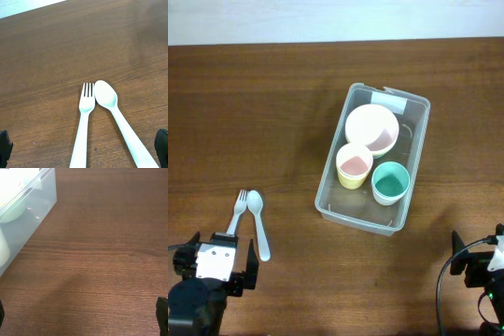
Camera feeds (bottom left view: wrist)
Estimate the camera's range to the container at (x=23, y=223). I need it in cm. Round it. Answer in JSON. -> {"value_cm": 26}
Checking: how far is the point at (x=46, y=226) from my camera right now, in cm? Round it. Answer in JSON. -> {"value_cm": 32}
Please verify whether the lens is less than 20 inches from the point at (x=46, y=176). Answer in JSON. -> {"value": true}
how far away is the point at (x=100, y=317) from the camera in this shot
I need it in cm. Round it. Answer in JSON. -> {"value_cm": 20}
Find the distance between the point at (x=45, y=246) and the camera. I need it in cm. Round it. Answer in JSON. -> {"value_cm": 28}
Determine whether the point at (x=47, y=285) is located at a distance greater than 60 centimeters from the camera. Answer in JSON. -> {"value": false}
